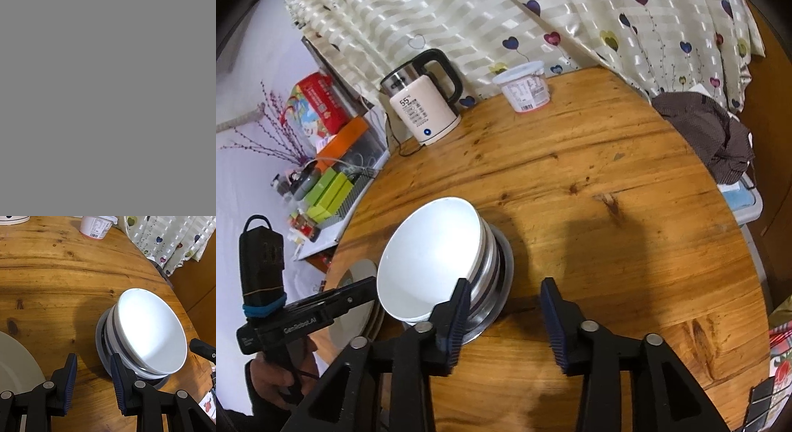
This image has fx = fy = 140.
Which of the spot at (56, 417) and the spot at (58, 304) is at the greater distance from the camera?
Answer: The spot at (58, 304)
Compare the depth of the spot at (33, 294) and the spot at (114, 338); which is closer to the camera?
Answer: The spot at (114, 338)
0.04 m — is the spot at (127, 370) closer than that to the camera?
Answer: No
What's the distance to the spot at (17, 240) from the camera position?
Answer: 0.248 m
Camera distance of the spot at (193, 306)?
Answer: 0.925 m
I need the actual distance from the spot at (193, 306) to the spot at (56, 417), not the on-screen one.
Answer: 1.085 m
